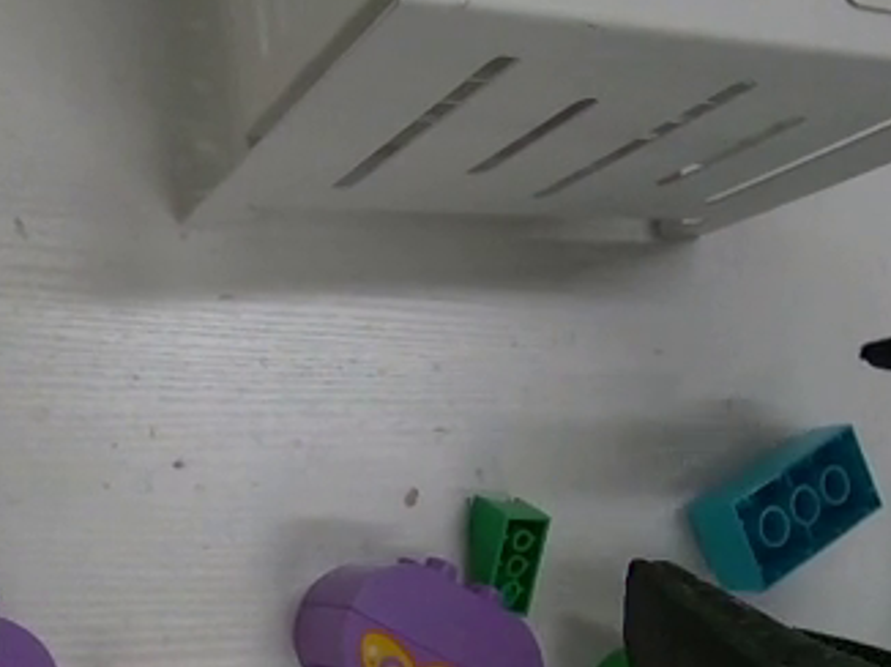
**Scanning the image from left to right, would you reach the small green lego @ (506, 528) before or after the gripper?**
After.

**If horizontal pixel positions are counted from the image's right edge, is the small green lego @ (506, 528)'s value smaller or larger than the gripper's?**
Smaller.

